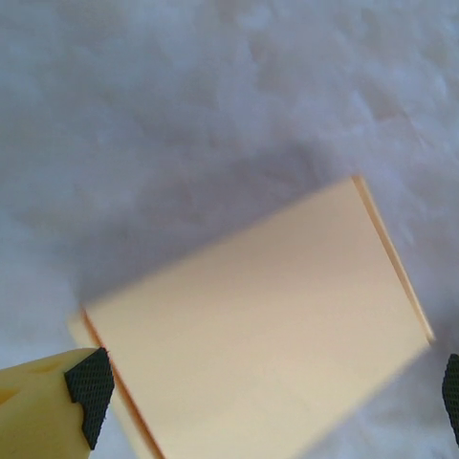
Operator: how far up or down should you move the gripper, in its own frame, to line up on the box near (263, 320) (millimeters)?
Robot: 38 down
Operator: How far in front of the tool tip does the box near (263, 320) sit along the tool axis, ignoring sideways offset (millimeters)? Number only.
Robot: 65
